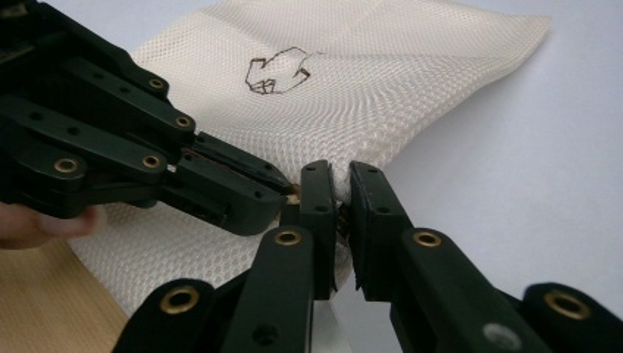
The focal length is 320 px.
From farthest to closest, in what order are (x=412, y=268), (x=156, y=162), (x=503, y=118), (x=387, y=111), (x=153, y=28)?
(x=153, y=28) > (x=503, y=118) > (x=387, y=111) > (x=156, y=162) > (x=412, y=268)

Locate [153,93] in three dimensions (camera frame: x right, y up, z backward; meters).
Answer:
(-0.063, 0.033, -0.126)

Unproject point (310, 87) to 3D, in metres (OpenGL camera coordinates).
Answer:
(0.000, 0.064, -0.233)

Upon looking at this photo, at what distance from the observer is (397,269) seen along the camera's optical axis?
76 millimetres

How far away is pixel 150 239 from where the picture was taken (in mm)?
151

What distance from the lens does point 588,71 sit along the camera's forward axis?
235mm

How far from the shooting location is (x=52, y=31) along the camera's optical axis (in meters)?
0.11

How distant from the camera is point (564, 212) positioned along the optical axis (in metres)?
0.17

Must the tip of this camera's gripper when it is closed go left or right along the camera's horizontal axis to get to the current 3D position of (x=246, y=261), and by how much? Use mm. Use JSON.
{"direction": "left", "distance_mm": 33}

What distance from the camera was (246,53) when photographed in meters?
0.28

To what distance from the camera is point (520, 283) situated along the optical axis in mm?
151

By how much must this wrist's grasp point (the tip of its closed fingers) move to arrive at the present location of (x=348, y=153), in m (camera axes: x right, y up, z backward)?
(0.005, 0.015, -0.004)

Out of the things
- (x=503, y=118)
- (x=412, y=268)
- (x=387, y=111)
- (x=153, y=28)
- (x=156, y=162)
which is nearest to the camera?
(x=412, y=268)

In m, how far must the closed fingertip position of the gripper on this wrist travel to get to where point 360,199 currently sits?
0.03

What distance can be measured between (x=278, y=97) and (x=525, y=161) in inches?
6.58

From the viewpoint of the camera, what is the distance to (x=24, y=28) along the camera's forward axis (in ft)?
0.35

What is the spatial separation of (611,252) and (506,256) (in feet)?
0.16

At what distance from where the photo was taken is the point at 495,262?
158 millimetres

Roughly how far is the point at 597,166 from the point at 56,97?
10.60 inches

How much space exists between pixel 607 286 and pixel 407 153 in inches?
4.49

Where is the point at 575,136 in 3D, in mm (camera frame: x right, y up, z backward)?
(167, 25, -200)

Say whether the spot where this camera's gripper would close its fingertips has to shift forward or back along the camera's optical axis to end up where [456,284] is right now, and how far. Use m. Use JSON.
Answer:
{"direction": "back", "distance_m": 0.057}

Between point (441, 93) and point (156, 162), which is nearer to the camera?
point (156, 162)

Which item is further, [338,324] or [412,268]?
[338,324]

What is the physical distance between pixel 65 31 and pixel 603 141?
0.28 metres

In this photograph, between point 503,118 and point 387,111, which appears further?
point 503,118

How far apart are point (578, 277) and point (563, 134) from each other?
0.317 feet
